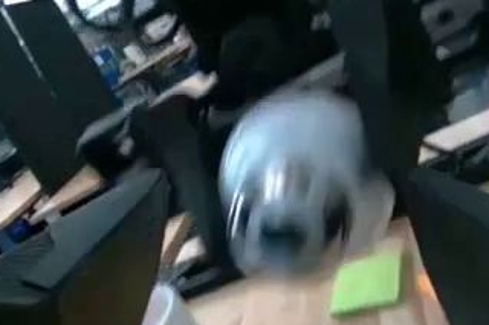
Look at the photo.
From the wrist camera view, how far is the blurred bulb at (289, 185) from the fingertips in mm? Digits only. 5
